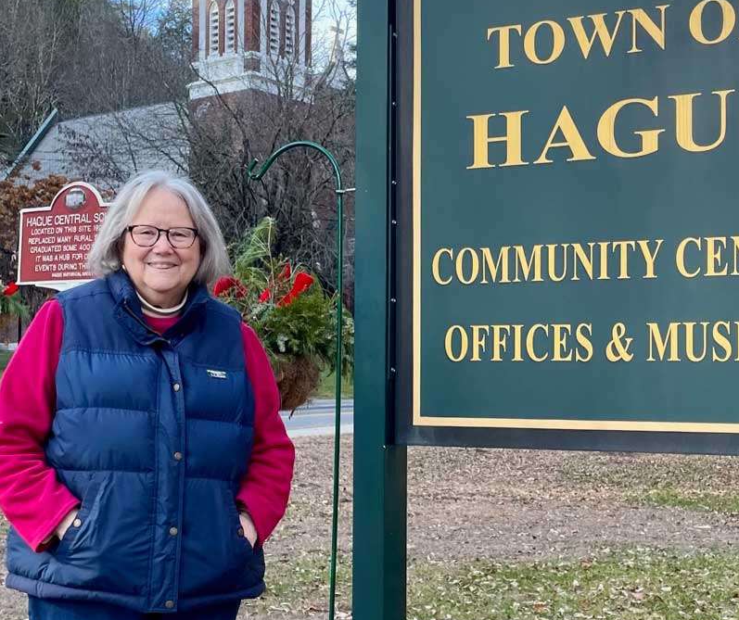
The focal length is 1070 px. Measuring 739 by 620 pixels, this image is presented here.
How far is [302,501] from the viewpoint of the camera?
10.6 meters

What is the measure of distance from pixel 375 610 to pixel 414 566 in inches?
194

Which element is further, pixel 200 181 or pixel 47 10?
pixel 47 10

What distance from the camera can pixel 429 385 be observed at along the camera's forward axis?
105 inches

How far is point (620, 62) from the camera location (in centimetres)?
258

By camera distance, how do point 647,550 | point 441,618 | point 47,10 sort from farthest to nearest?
point 47,10
point 647,550
point 441,618

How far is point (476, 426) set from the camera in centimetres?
263

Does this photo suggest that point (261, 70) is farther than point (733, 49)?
Yes

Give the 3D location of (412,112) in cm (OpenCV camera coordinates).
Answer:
(11, -51, 276)

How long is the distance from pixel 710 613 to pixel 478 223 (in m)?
4.27

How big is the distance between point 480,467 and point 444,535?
4.89 metres

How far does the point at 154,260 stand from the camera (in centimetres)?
239

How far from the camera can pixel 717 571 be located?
7.24 meters

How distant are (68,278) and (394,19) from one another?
17.7 feet

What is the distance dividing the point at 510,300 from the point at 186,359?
0.81 m

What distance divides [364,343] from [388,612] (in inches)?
27.0

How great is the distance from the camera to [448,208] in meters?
2.71

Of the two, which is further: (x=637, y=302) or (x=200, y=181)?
(x=200, y=181)

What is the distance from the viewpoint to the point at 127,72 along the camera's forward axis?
115 feet

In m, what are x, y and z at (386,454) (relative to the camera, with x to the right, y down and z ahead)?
(0.04, 0.37, 2.71)

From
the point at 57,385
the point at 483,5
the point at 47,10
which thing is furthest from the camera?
the point at 47,10

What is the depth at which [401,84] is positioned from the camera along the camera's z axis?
2.78 m

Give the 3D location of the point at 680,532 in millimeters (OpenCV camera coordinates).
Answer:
(2619, 1876, 8988)
